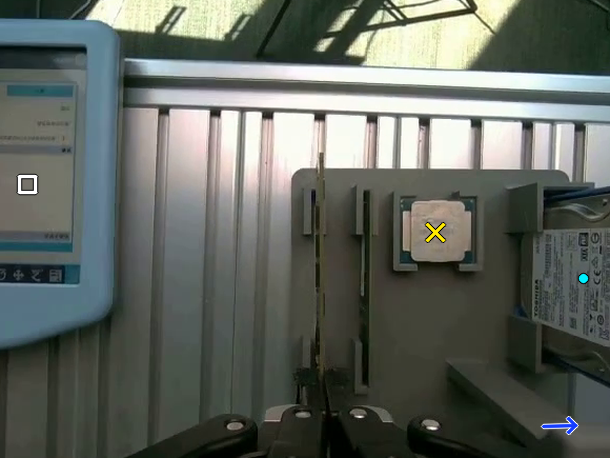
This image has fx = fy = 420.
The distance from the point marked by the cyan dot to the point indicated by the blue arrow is 3.4 inches.
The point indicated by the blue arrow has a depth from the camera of 7.1 inches.
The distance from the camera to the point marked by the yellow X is 11.6 inches.
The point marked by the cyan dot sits 9.2 inches from the camera.
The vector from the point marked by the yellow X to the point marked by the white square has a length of 11.3 inches.
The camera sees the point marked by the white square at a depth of 11.1 inches.
